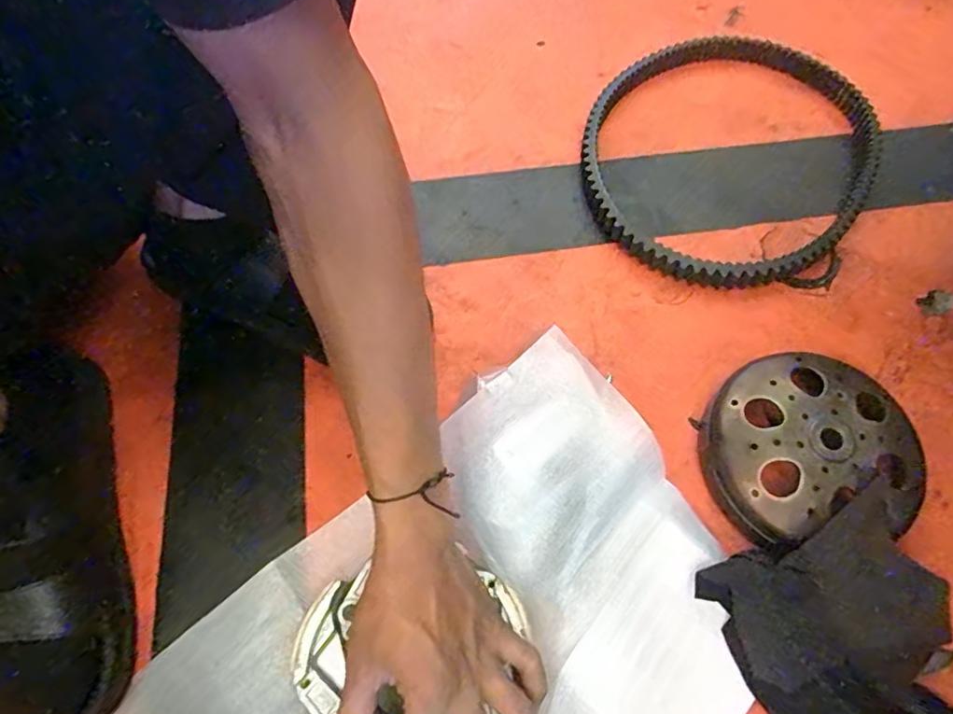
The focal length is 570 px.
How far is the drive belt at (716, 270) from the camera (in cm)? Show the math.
Opposite edges: (579, 161), (879, 161)
Actual size: about 30.5 cm
Size in the image = 879 - 579 = 300 px
Distance = focal length * actual size / size in the image = 570 * 30.5 / 300 = 58.0 cm
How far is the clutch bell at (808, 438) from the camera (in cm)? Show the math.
Opposite edges: (698, 451), (924, 451)
Actual size: about 17.3 cm
Size in the image = 924 - 698 = 226 px
Distance = focal length * actual size / size in the image = 570 * 17.3 / 226 = 43.6 cm
